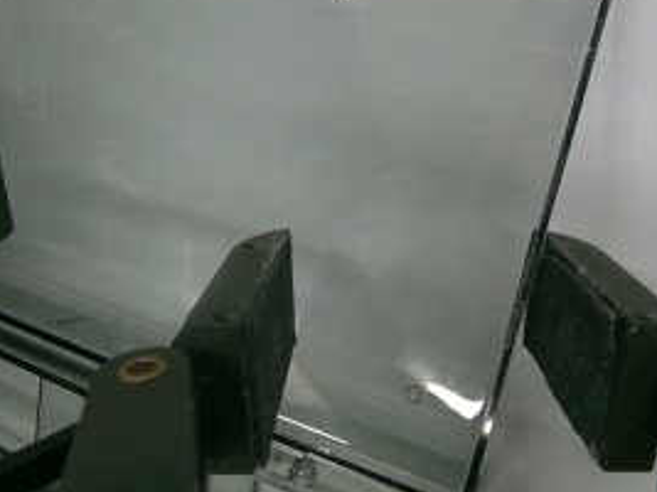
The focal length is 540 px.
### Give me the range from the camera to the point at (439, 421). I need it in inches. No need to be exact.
5 in, roughly.

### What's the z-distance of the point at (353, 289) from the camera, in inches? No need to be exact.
Roughly 5 in from the viewpoint.

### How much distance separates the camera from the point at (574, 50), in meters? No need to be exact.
0.11 m.

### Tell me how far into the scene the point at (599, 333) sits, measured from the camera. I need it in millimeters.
I'd estimate 70 mm.

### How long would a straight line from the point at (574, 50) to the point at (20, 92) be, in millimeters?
The distance is about 174 mm.

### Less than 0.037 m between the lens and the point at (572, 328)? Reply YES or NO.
NO

